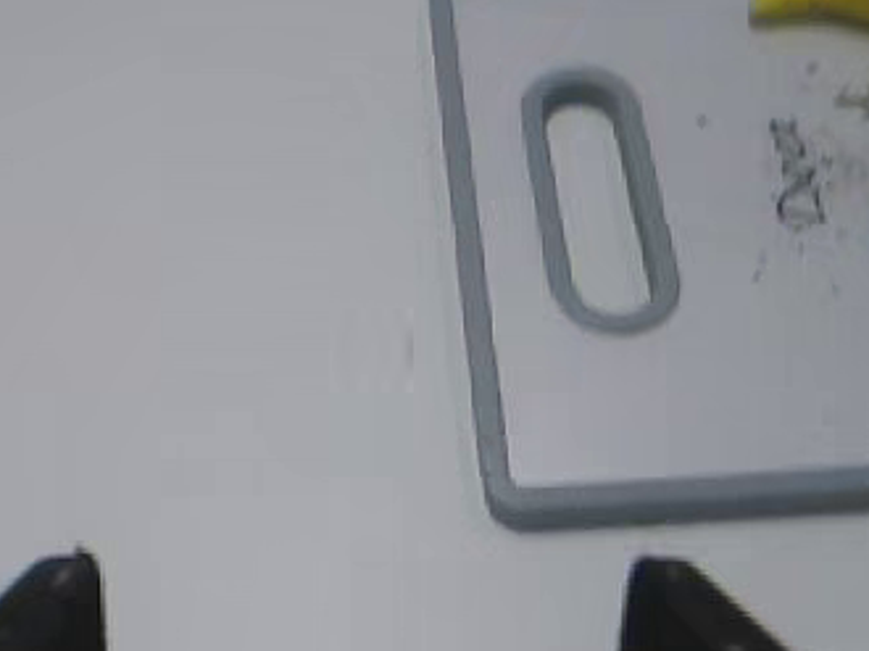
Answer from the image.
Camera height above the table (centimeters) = 34.0
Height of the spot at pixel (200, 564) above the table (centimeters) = 0.0
